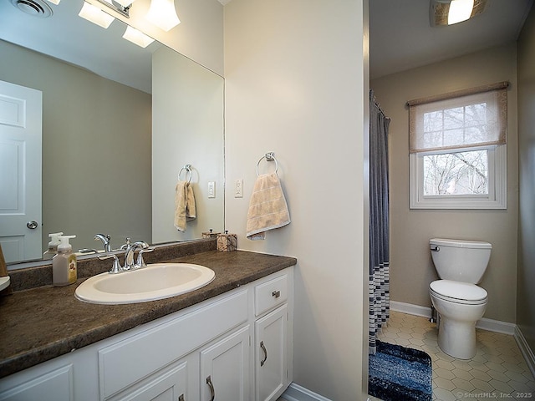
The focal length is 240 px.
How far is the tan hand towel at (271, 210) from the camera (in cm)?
144.2
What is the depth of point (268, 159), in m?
1.517
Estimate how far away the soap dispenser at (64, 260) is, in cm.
92.7
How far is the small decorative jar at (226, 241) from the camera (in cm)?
164.4
